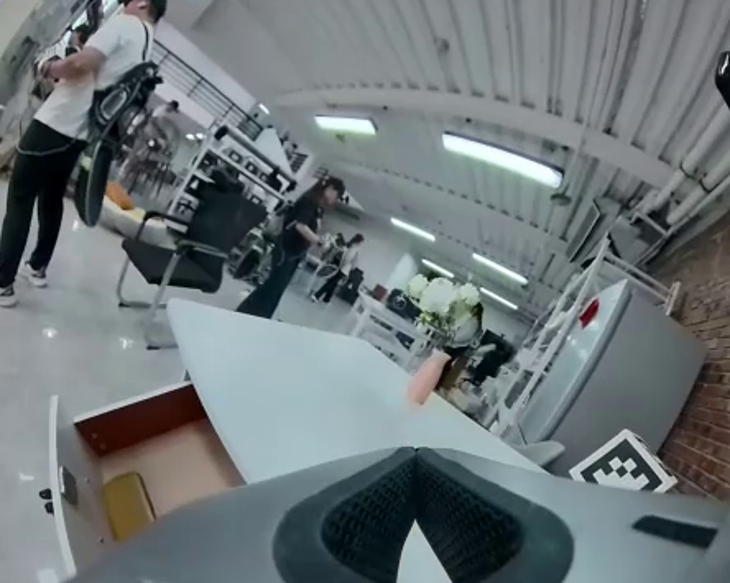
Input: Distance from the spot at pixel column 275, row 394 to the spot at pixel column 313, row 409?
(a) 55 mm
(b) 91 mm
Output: (a) 55 mm
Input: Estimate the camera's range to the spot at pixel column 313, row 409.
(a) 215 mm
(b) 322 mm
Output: (b) 322 mm
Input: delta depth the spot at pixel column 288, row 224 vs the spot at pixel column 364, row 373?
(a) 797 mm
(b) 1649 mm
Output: (b) 1649 mm
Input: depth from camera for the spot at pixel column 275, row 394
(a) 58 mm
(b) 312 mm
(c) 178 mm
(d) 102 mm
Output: (b) 312 mm
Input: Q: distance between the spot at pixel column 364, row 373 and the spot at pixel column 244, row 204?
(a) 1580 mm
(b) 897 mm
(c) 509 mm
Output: (a) 1580 mm
